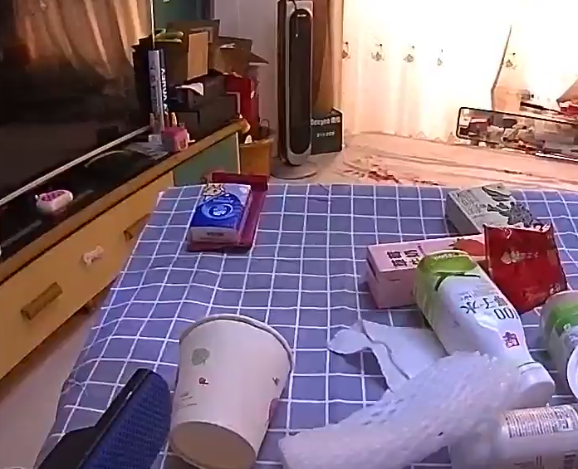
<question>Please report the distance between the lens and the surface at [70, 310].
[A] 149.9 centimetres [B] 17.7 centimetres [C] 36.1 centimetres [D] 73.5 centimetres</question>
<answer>A</answer>
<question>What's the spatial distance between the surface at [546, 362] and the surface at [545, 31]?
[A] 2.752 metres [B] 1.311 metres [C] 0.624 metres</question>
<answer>A</answer>
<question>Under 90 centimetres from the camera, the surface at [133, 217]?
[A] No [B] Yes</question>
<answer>A</answer>
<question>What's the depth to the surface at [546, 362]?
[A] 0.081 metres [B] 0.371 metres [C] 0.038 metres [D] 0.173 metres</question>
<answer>B</answer>
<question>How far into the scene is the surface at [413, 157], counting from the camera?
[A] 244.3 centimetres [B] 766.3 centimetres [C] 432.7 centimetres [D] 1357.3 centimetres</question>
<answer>A</answer>
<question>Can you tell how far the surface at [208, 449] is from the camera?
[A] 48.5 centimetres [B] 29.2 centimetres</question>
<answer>B</answer>
